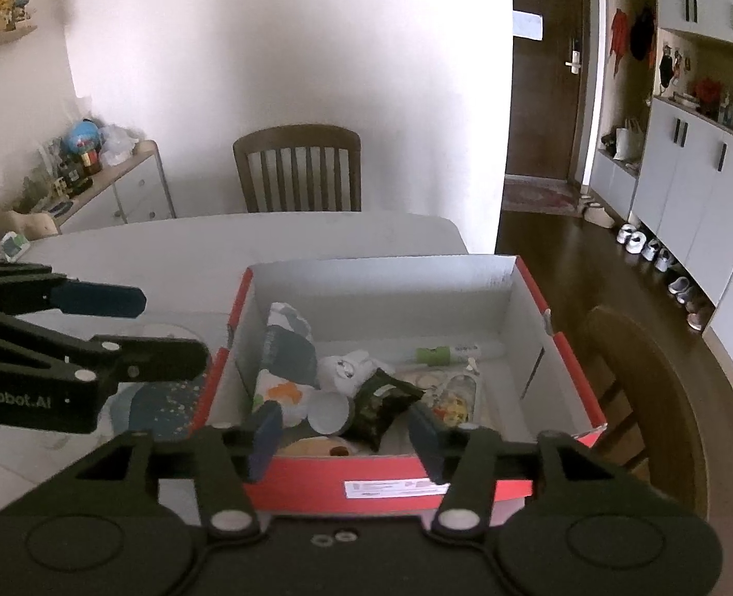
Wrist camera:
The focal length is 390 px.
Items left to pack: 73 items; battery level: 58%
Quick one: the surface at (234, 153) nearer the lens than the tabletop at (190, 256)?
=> No.
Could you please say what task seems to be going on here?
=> Sorting or picking items in a box
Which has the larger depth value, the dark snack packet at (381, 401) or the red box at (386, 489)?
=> The dark snack packet.
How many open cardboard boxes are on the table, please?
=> One box
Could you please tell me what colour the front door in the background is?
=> Dark brown
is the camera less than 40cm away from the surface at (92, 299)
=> Yes.
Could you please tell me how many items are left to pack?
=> There are 73 items left to pack.
